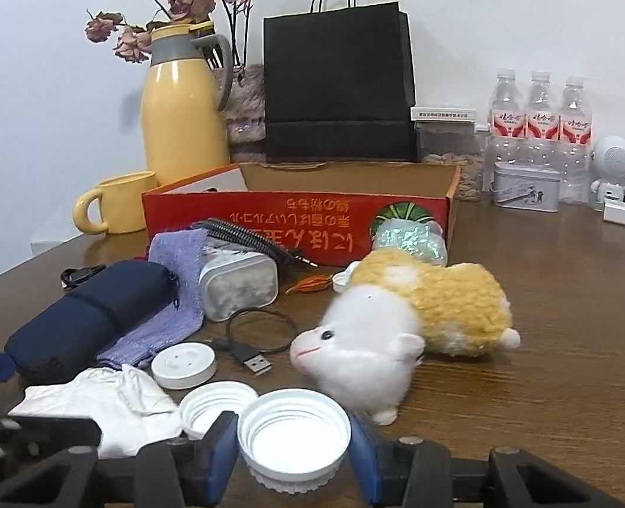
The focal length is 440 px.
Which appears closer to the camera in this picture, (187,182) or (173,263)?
(173,263)

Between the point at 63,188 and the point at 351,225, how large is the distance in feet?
3.587

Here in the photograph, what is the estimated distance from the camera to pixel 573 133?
638 millimetres

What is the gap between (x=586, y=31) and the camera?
1.993 feet

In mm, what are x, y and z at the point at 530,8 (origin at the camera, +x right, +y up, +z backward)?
(387, 452, -635)

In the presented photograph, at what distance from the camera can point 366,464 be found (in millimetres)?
98

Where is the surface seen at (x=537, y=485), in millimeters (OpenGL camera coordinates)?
(47, -45, -72)

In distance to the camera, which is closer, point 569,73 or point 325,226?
point 325,226

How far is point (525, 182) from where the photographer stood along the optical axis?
0.621 m

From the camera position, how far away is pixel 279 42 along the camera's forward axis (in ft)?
2.368

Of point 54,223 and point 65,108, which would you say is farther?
point 54,223

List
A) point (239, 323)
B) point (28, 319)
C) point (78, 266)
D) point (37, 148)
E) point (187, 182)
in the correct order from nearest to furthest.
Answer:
point (239, 323) < point (28, 319) < point (78, 266) < point (187, 182) < point (37, 148)

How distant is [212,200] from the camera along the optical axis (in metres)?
0.437

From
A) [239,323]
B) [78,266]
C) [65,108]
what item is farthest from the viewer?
[65,108]

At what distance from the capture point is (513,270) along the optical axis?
15.69 inches

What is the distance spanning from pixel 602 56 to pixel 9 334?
94.6 cm

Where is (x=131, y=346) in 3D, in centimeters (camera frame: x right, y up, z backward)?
(-12.4, -6.1, -28.0)

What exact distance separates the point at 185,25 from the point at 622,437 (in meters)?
0.740

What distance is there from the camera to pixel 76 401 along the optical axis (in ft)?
0.710

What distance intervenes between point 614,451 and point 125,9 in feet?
3.922

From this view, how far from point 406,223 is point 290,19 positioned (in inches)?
21.42

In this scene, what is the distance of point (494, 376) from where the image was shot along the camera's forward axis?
9.53 inches

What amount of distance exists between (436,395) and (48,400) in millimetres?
228
